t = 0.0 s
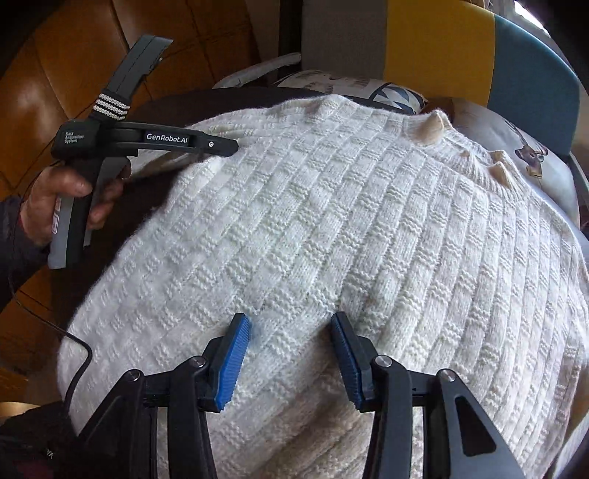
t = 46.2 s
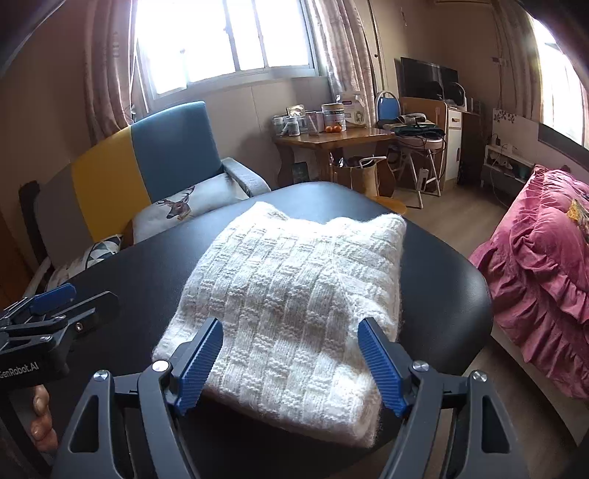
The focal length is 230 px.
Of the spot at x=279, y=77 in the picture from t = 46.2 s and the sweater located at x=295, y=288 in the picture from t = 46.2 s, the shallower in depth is the sweater located at x=295, y=288 in the picture from t = 46.2 s.
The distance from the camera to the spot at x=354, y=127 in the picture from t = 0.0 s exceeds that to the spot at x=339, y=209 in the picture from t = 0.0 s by 2 inches.
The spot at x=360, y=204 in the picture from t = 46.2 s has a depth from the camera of 18 inches.
